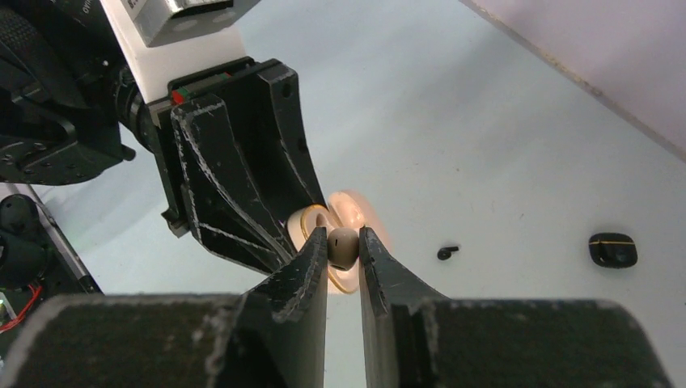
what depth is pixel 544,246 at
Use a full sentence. The depth of pixel 544,246 is 45 centimetres.
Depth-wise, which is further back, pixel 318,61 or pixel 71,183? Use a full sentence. Between pixel 71,183 and pixel 318,61, the one that lies farther from the camera is pixel 318,61.
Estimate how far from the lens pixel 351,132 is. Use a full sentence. Pixel 351,132 is at a depth of 51 centimetres.
